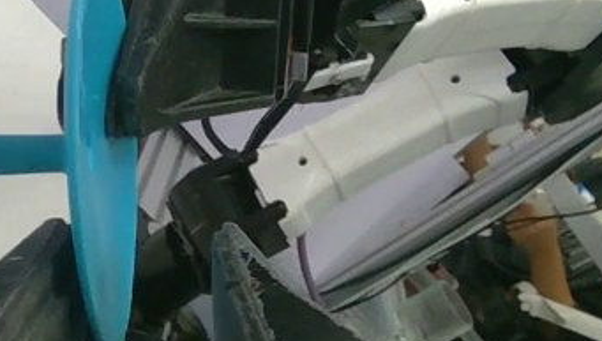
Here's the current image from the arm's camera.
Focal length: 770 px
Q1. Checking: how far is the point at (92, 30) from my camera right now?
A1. The point at (92, 30) sits about 5.8 in away.

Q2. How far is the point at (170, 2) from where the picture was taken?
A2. 6.9 in from the camera.

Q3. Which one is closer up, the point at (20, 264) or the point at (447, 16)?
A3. The point at (20, 264), it seems.

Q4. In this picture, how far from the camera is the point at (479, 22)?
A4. It's roughly 17.4 in from the lens.

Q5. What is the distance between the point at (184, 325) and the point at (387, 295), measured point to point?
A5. Roughly 18.5 in.

